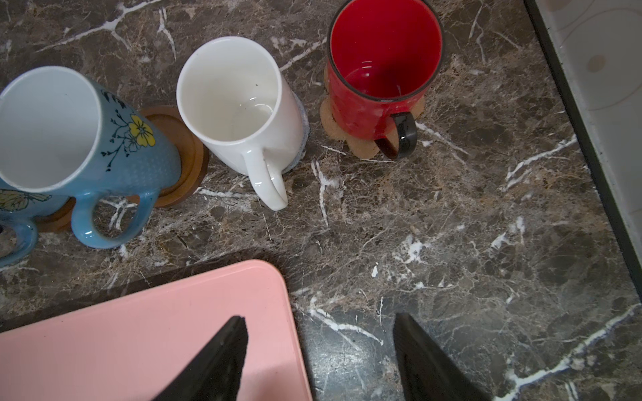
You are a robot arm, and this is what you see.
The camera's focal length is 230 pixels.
Question: Where's the red cup relative to the claw, left or right? Use a full sentence.
Answer: Horizontally, the red cup is offset from the gripper to the right.

Question: Report the horizontal and vertical correction that brings the gripper in line with the brown coaster seen at (163,116). Measure in m. Use a full sentence.
Answer: The alignment correction needed for the brown coaster seen at (163,116) in the gripper frame is 0.178 m to the left and 0.051 m up.

Question: tell me up or down in the wrist image to point at the red cup
Use a full sentence.
Answer: Aiming the end effector at the red cup requires, in the camera image, a move up.

Question: fingertips to the red cup, forward component along the gripper's pointing direction only (m)? Use a full sentence.
Answer: Along where the gripper points, the separation between its tips and the red cup is 0.184 m.

